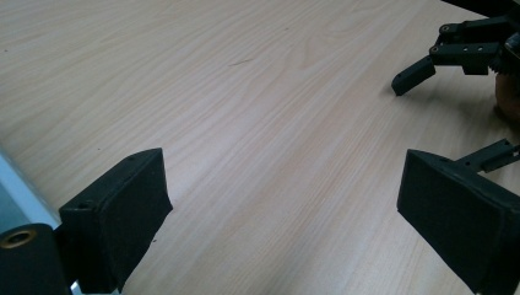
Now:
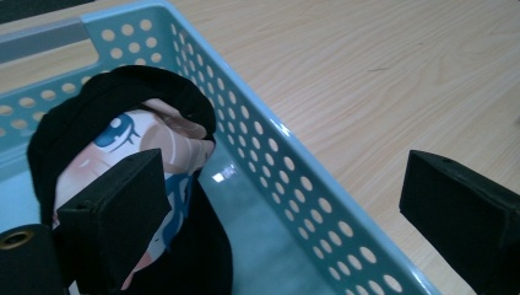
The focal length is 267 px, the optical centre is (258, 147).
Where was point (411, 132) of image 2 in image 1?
[275, 124]
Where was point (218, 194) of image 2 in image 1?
hidden
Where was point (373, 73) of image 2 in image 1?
[235, 67]
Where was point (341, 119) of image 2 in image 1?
[195, 126]
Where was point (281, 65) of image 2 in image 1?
[126, 76]
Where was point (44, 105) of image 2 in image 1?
out of view
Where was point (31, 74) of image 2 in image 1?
out of view
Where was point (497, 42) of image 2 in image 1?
[359, 18]
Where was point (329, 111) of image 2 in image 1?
[181, 119]
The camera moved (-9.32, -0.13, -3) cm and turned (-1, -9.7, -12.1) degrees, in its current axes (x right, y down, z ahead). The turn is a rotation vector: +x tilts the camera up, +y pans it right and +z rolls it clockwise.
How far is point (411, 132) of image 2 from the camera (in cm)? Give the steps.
In image 1: (275, 124)
Lens distortion: small
With the camera's turn undone = (275, 124) rotated by (1, 9.7, 12.1) degrees = (326, 128)
Parallax in x = 326 - 411 = -85 px
Pixels from centre = 326 - 258 = 68 px
Depth = (focal length × move right - pixels from centre × move ahead) / parallax = (267 × (-9.32) - 68 × (-3)) / (-85) = (-2488.44 - (-204)) / (-85) = -2284.44 / (-85) = 26.9 cm
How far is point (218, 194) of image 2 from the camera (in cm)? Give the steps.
In image 1: hidden, so can't triangulate
Depth by eye ≈ 21.1 cm
